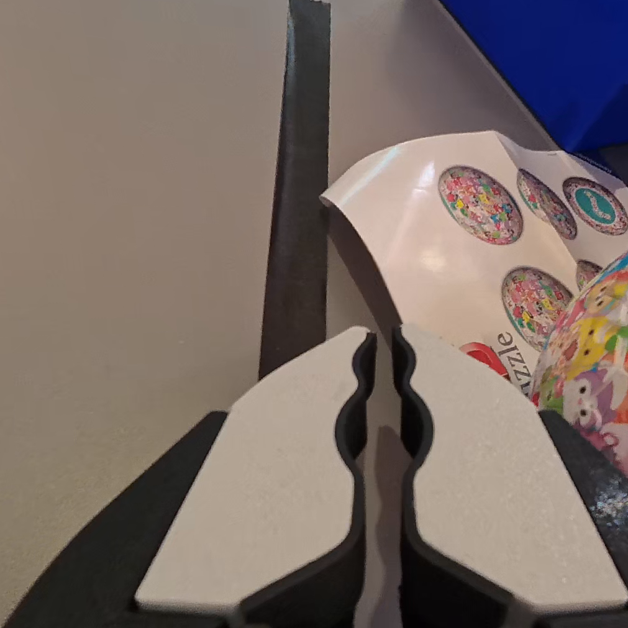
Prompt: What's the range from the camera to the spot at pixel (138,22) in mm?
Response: ~280 millimeters

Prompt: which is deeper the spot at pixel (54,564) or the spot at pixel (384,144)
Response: the spot at pixel (384,144)

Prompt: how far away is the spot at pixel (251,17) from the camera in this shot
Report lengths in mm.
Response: ~304 millimeters

